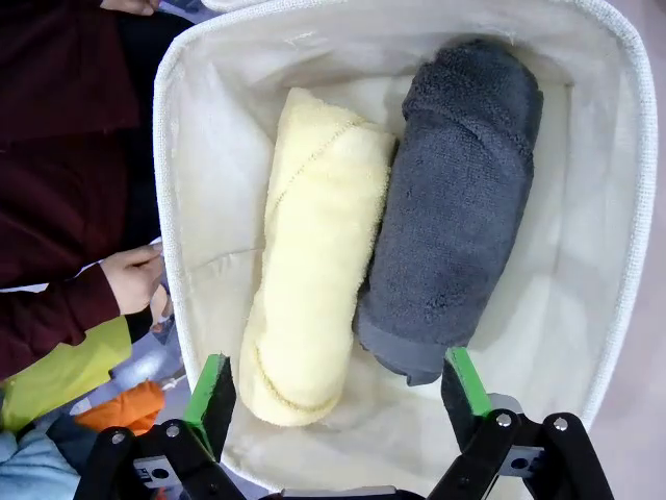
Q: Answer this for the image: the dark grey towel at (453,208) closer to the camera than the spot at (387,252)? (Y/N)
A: Y
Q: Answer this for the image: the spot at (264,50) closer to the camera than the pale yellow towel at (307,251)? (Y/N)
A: Y
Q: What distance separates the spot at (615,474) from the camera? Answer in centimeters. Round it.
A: approx. 25 centimeters
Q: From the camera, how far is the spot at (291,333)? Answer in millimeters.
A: approx. 234 millimeters
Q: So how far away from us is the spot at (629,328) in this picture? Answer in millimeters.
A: approx. 221 millimeters
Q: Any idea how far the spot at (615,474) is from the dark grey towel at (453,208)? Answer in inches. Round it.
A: approx. 13 inches
